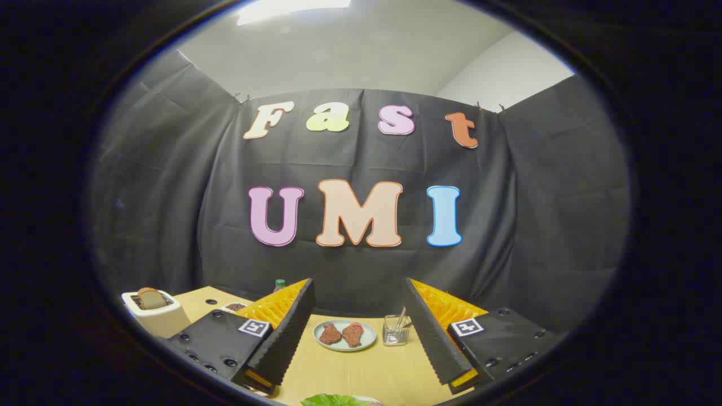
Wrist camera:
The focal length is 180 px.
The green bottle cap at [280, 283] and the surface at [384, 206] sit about fifty-four centimetres from each other.
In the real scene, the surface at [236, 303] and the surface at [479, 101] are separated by two hundred twenty-six centimetres, point to point.
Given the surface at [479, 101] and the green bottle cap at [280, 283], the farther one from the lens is the surface at [479, 101].
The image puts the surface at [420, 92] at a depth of one hundred eighty centimetres.
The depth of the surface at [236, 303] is fifty-one centimetres.
